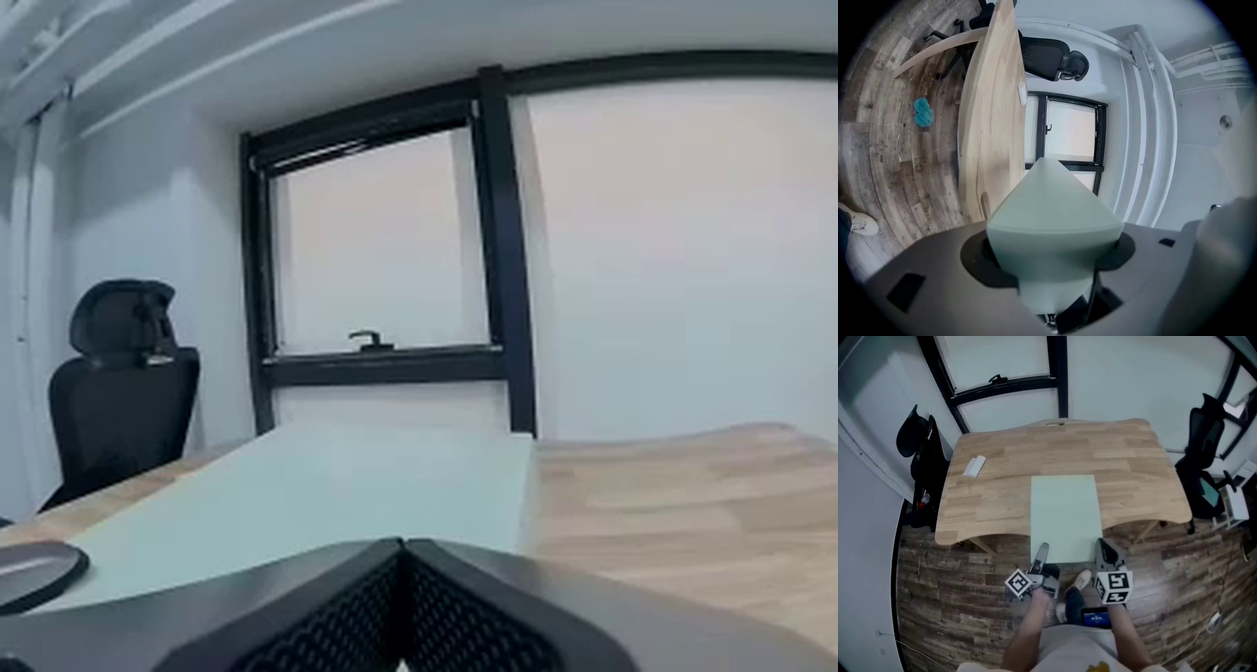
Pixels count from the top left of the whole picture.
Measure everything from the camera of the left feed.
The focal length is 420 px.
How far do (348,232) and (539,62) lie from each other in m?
0.774

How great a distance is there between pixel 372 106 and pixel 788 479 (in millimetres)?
1368

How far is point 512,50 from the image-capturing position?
1015 mm

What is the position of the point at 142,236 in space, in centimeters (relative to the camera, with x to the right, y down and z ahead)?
(-89.7, -31.7, 120.5)

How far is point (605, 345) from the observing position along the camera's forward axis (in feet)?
3.601

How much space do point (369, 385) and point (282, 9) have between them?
1.150 metres

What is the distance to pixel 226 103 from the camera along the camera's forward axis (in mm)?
1160

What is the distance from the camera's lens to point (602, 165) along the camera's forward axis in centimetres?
107.8

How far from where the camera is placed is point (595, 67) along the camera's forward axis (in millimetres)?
1027

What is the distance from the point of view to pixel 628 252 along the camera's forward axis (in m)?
1.070

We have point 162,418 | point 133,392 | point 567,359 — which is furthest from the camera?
point 567,359

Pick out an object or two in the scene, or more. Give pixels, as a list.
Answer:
- sheet (336, 485)
- tabletop (808, 528)

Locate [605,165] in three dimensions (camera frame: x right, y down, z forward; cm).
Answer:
(52.7, -48.0, 107.5)

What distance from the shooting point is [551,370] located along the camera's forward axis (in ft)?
3.750

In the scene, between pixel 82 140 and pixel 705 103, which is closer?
pixel 705 103

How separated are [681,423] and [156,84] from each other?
6.493 ft

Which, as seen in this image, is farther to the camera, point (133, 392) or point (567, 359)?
point (567, 359)

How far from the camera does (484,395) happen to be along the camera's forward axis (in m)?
1.176
